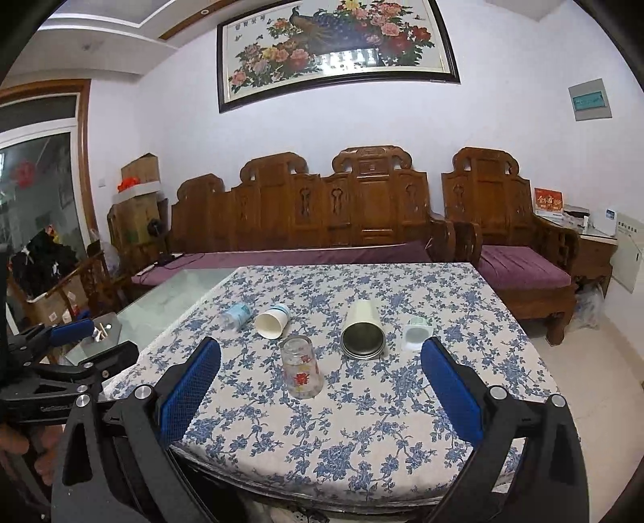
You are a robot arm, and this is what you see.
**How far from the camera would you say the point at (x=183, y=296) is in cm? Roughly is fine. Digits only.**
87

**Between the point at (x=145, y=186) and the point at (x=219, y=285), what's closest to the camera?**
point at (x=219, y=285)

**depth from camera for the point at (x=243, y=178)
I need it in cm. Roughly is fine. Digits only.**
172

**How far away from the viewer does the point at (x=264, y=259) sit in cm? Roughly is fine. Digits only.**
153

